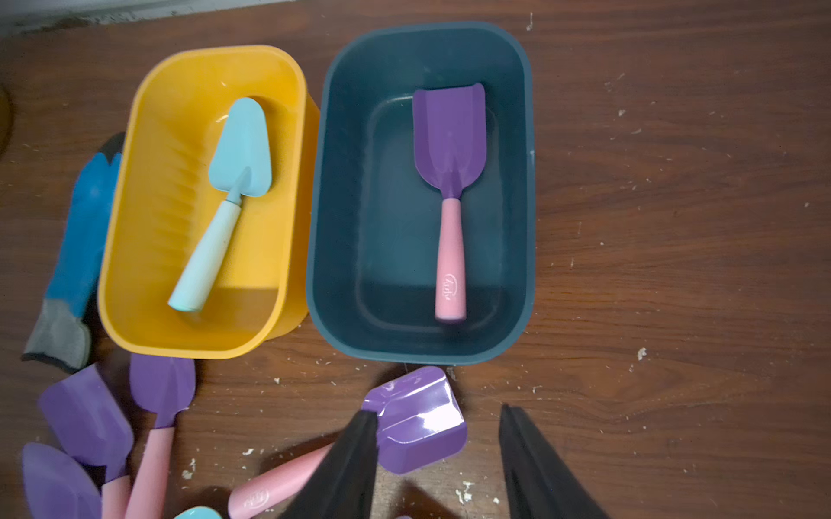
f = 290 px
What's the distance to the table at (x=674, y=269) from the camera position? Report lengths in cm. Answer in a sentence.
From the viewpoint of this photo, the table at (x=674, y=269) is 25.3 centimetres away.
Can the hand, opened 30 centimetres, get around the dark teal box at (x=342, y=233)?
yes
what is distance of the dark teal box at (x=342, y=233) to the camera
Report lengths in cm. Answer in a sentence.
The camera is separated from the dark teal box at (x=342, y=233) by 26.5 centimetres.
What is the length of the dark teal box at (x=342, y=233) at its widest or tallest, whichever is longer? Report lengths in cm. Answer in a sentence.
Taking its longest dimension, the dark teal box at (x=342, y=233) measures about 24.7 centimetres.
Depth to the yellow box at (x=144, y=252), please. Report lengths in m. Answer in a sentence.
In camera coordinates, the yellow box at (x=144, y=252) has a depth of 0.261 metres.
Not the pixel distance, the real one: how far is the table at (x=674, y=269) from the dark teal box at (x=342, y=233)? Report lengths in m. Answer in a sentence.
In the real scene, the table at (x=674, y=269) and the dark teal box at (x=342, y=233) are separated by 0.293 metres, point to point.
